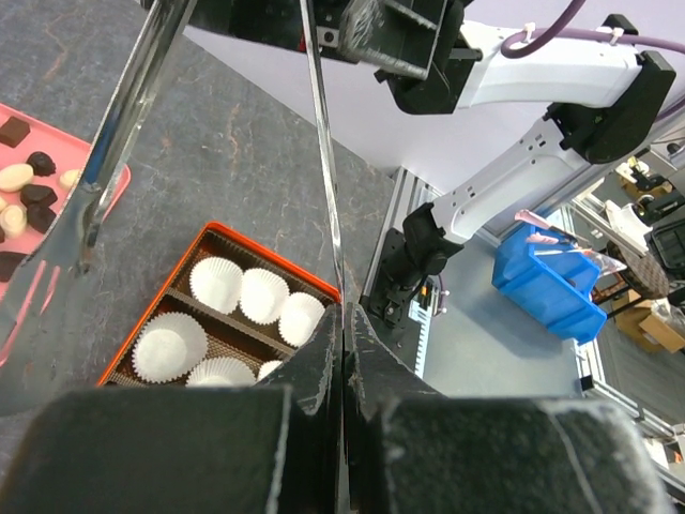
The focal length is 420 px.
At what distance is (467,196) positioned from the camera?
0.566 meters

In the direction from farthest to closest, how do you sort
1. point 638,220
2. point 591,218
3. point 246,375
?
point 638,220, point 591,218, point 246,375

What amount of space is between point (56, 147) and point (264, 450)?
0.622 meters

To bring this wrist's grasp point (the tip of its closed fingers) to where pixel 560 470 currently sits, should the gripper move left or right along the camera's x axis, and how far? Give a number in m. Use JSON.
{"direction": "right", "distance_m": 0.017}

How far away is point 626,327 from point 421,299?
272.3cm

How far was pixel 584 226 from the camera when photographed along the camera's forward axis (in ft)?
4.322

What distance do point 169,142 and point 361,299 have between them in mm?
370

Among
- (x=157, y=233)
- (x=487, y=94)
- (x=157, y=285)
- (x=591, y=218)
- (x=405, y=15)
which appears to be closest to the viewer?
(x=405, y=15)

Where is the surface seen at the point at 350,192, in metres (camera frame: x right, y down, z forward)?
(0.003, -0.124, 0.784)

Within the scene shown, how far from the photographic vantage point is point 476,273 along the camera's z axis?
2.807 feet

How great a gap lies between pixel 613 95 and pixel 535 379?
0.534m

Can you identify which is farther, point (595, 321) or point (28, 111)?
point (595, 321)

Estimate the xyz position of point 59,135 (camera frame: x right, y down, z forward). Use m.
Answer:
(-0.364, -0.155, 0.522)

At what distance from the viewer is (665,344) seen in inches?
108.91

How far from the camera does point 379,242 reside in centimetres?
74.9

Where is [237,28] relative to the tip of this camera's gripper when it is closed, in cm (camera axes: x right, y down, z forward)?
(-6.1, -14.8, 8.5)

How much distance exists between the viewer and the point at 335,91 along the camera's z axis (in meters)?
0.831

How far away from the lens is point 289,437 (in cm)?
3.9

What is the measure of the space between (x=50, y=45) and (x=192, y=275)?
0.427m

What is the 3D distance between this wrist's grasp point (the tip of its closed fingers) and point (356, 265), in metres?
0.540

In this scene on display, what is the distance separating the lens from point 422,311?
0.710m

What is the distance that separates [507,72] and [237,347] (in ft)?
1.294

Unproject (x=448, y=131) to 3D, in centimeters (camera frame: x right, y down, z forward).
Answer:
(20.3, -25.8, 84.9)

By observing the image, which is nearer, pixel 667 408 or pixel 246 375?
pixel 246 375

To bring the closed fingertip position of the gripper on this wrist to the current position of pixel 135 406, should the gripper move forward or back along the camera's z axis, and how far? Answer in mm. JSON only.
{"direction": "back", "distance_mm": 116}

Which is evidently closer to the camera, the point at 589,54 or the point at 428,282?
the point at 589,54

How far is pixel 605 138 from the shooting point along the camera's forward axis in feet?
1.441
